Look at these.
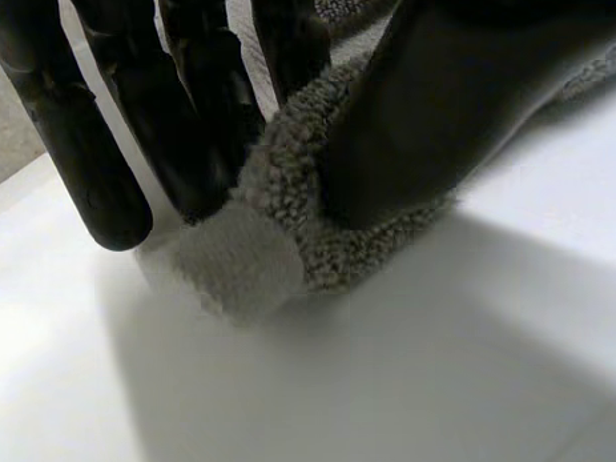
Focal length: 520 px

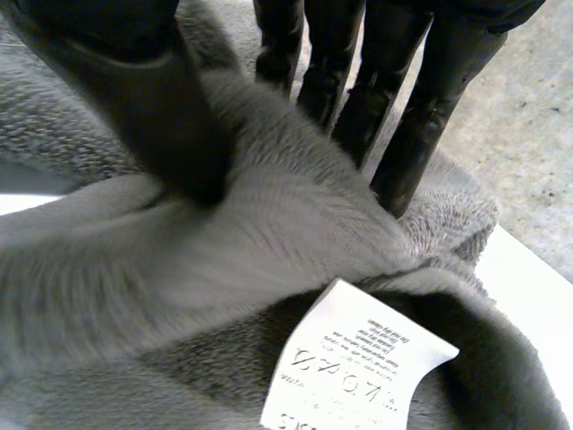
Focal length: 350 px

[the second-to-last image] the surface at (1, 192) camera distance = 0.47 metres
